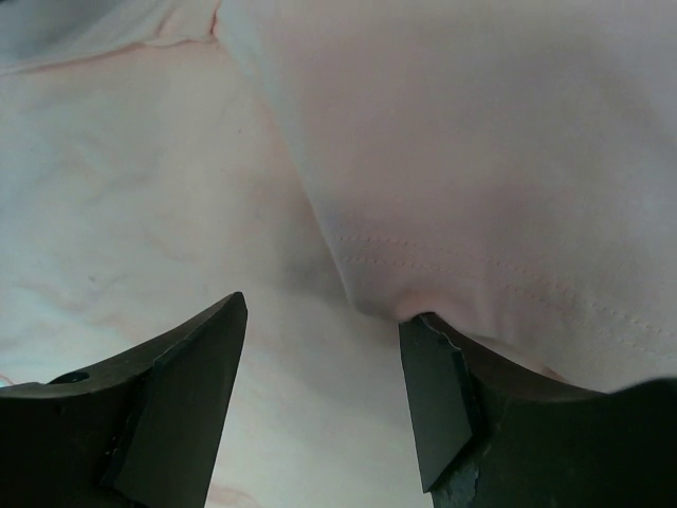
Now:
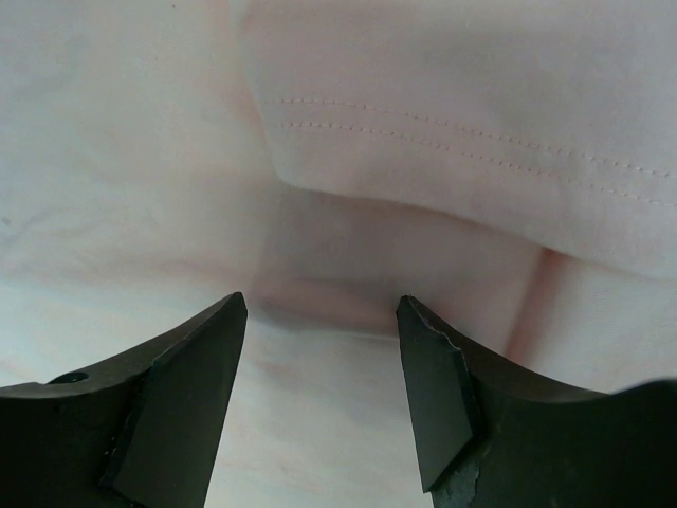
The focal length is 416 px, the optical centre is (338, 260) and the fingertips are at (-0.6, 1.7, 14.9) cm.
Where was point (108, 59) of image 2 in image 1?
[182, 166]
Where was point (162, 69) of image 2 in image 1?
[226, 178]
